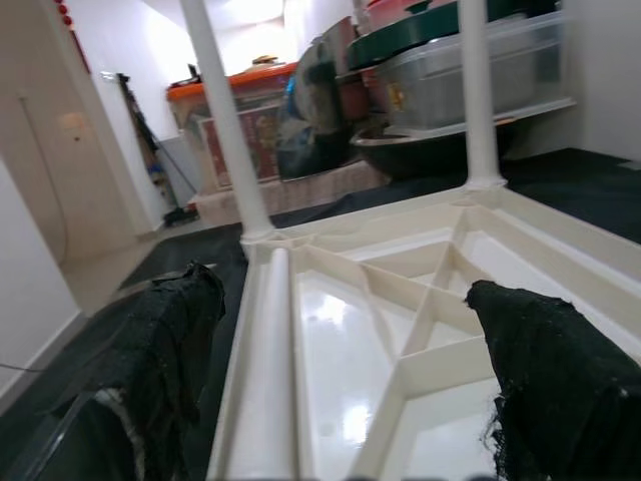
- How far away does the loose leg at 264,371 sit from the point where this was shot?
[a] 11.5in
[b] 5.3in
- a
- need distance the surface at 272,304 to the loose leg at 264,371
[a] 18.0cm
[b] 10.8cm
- b
